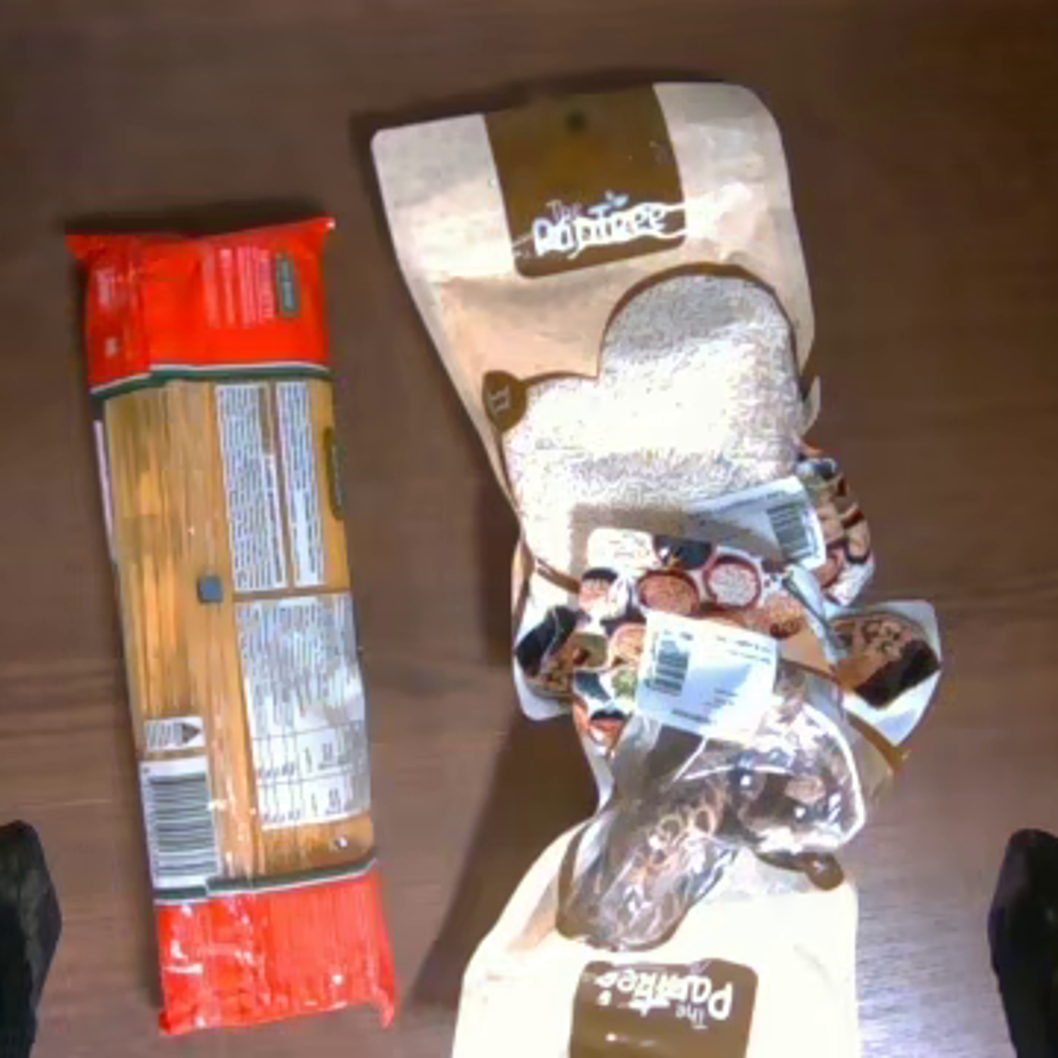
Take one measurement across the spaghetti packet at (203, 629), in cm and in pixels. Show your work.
Real span ≈ 8.0 cm
Edge pixels: (125, 636), (350, 617)
Span in pixels = √((350 - 125)² + (636 - 617)²) = 226 px
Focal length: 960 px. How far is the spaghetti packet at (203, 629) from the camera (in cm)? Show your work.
Distance from the camera = focal length × real span / span in pixels = 960 × 8.0 / 226 = 34.0 cm
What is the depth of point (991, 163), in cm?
41.9
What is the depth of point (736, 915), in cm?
35.8
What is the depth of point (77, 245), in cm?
35.4
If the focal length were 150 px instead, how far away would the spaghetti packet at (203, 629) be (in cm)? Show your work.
Distance from the camera = focal length × real span / span in pixels = 150 × 8.0 / 226 = 5.3 cm
